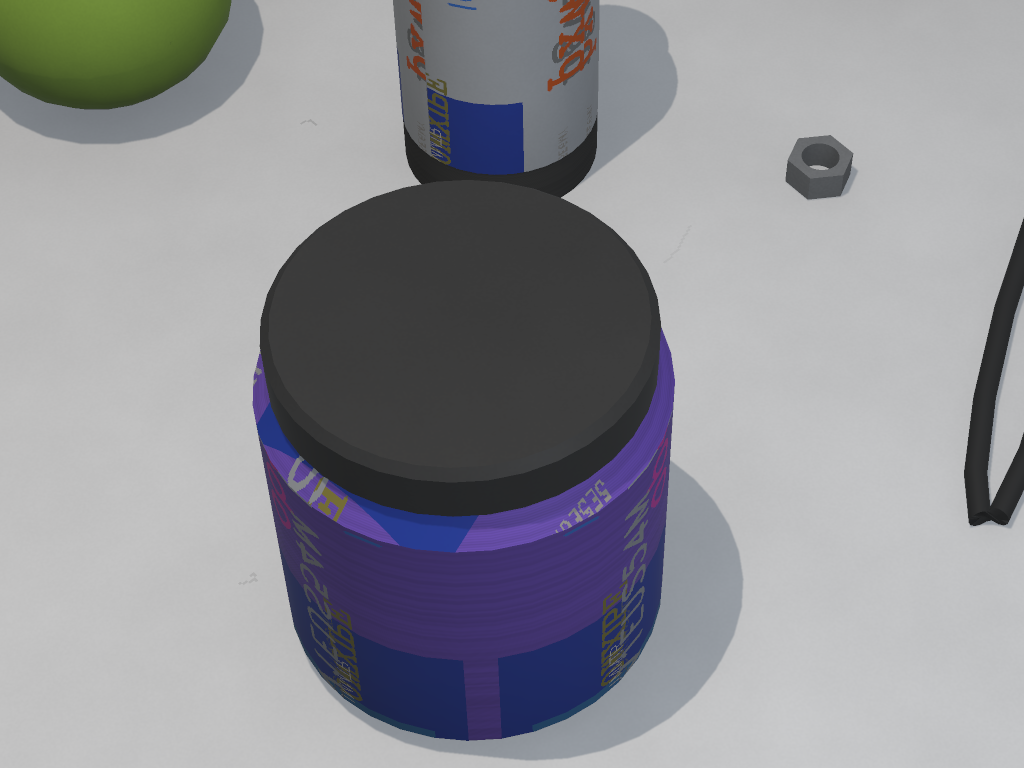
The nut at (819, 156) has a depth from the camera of 57.8 cm.
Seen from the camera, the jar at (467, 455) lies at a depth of 39.3 cm.
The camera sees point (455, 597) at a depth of 41.5 cm.
